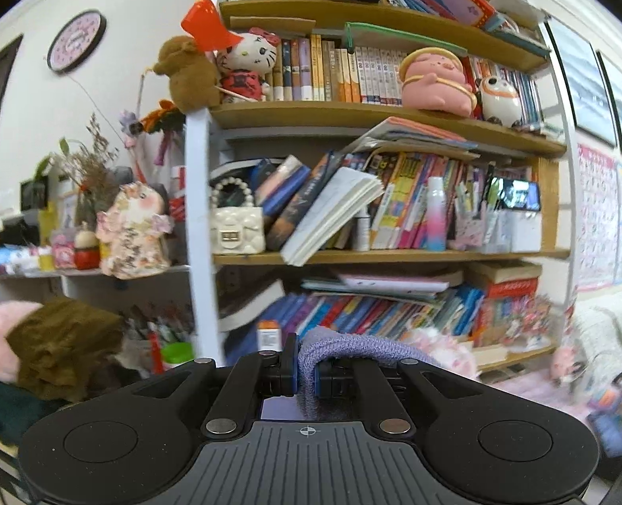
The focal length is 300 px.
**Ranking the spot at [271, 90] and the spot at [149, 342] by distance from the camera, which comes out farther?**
spot at [149, 342]

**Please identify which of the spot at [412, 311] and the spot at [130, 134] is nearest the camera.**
spot at [130, 134]

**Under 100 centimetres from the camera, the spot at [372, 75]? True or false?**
true

